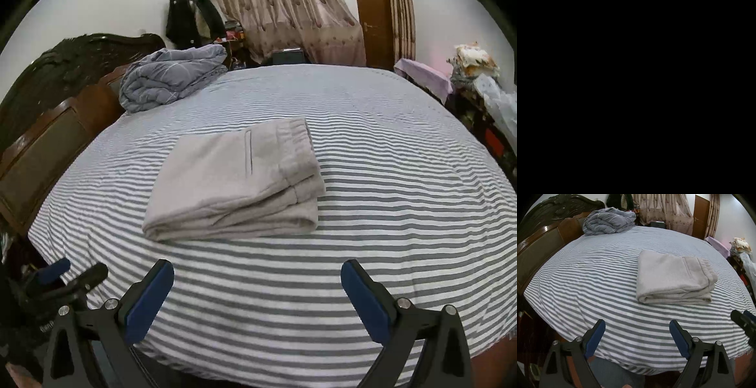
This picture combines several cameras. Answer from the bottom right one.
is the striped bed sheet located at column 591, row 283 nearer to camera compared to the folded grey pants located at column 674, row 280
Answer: nope
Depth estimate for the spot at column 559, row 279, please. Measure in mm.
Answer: 334 mm
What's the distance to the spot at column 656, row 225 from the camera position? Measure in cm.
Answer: 243.3 cm
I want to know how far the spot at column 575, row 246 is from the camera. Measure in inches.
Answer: 23.9 in
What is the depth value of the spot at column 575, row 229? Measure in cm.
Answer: 74.4 cm
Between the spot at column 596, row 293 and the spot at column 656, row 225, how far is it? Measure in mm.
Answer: 3296 mm
